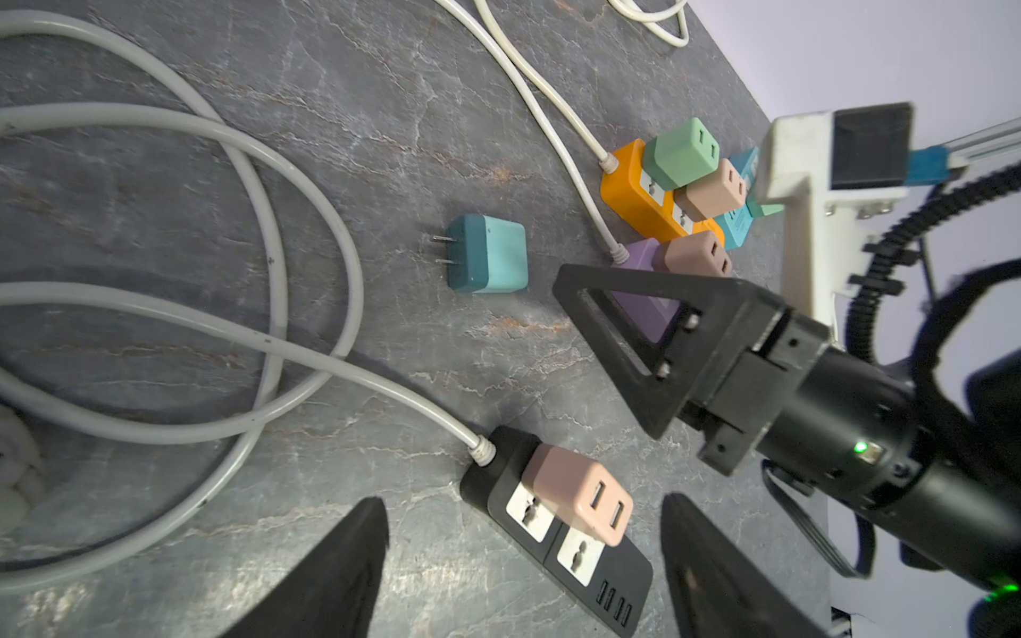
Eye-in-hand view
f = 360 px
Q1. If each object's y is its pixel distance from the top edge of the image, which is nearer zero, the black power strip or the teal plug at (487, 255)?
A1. the teal plug

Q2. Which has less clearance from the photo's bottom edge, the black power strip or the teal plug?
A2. the black power strip

